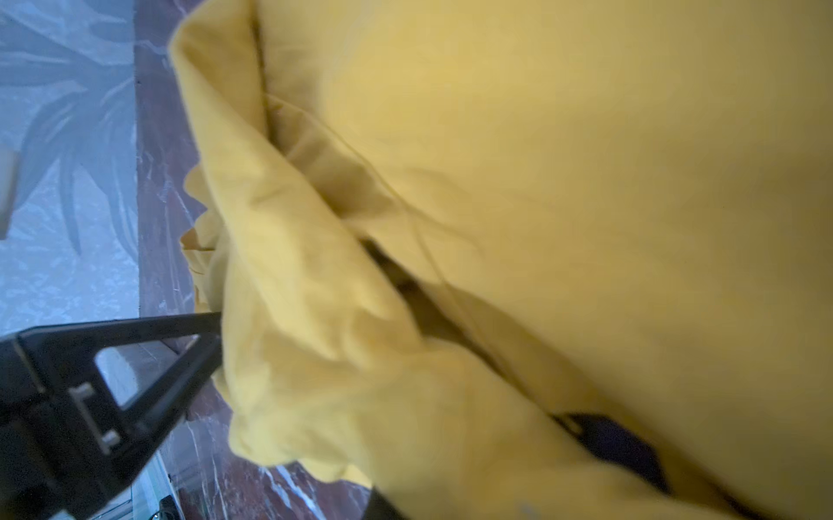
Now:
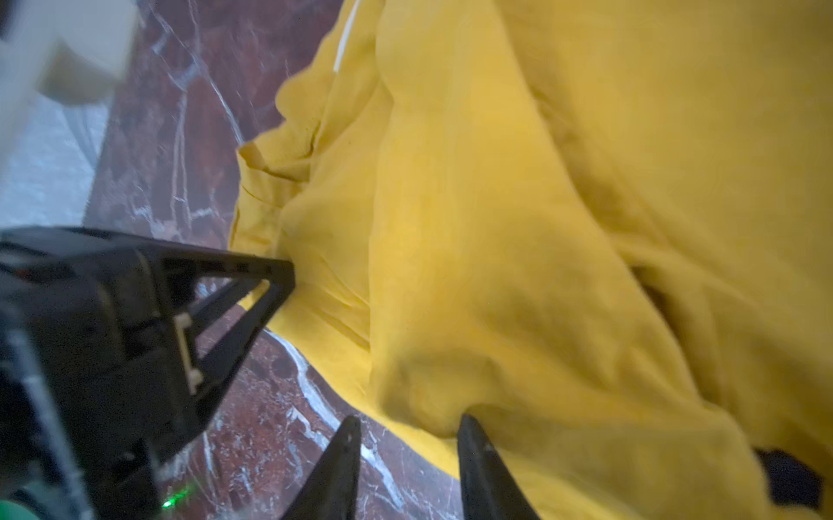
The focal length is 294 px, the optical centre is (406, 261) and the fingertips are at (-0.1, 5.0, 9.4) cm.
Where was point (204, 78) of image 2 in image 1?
[172, 189]
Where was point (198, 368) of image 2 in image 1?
[115, 431]
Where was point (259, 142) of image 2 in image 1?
[196, 226]
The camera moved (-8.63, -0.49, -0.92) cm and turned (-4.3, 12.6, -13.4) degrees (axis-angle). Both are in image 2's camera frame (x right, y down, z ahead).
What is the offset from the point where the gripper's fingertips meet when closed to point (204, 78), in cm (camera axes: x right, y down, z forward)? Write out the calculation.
In image 1: (172, 189)
Lens distortion: small
With the camera's turn undone = (172, 189) rotated by (4.3, -12.6, 13.4) degrees = (66, 68)
Disparity in x = 66 − 204 = -138 px
Pixels from centre = 66 − 406 = -340 px
Depth = (focal length × move right − pixels from centre × move ahead) / disparity = (294 × (-8.63) − (-340) × (-0.92)) / (-138) = (-2537.22 − 312.8) / (-138) = -2850.02 / (-138) = 20.7 cm
Right of the camera ≈ -14.2 cm
Down from the camera ≈ -12.1 cm
Offset = (right, down, depth) − fingertips = (-14.2, -12.1, 20.7) − (-0.1, 5.0, 9.4) = (-14.1, -17.1, 11.3) cm
Between the fingers? no
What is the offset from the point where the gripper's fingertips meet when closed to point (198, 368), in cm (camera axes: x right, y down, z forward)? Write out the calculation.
In image 1: (115, 431)
Lens distortion: small
With the camera's turn undone = (115, 431) rotated by (4.3, -12.6, 13.4) degrees = (-79, 353)
Disparity in x = -79 − 198 = -277 px
Pixels from centre = -79 − 406 = -485 px
Depth = (focal length × move right − pixels from centre × move ahead) / disparity = (294 × (-8.63) − (-485) × (-0.92)) / (-277) = (-2537.22 − 446.2) / (-277) = -2983.42 / (-277) = 10.8 cm
Right of the camera ≈ -7.6 cm
Down from the camera ≈ 3.7 cm
Offset = (right, down, depth) − fingertips = (-7.6, 3.7, 10.8) − (-0.1, 5.0, 9.4) = (-7.5, -1.3, 1.4) cm
Between the fingers? no
